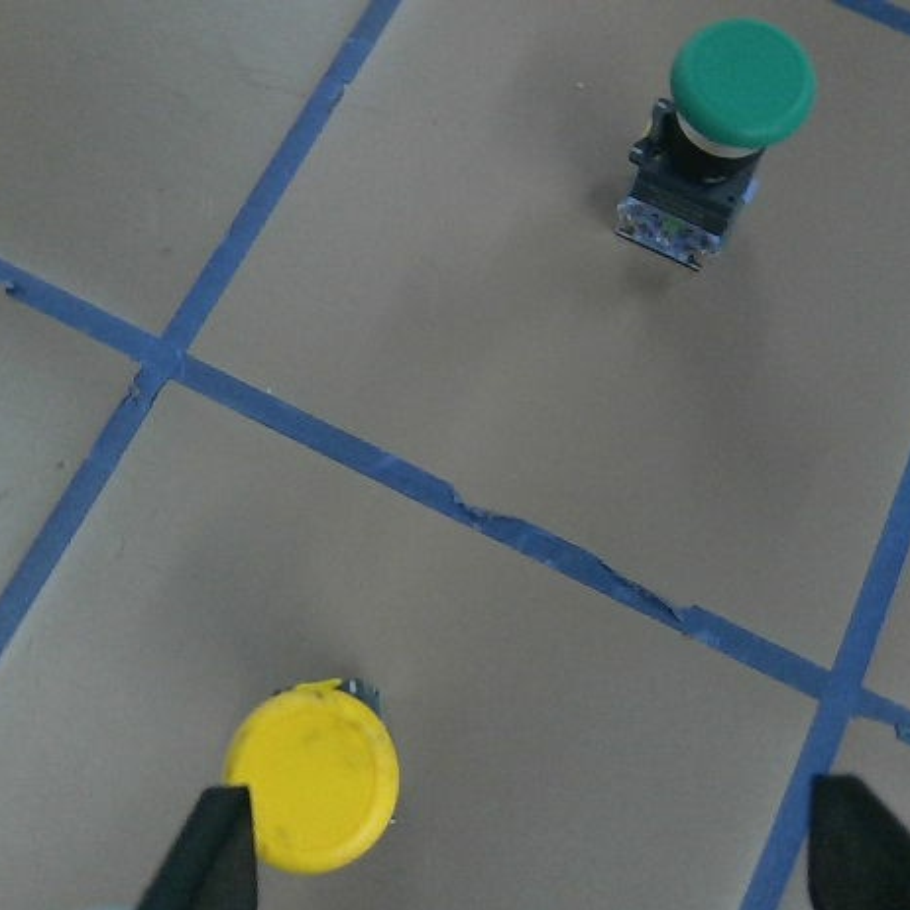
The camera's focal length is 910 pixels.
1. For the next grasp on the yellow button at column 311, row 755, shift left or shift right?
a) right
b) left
b) left
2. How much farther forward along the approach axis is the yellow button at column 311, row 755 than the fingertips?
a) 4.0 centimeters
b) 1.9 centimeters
a) 4.0 centimeters
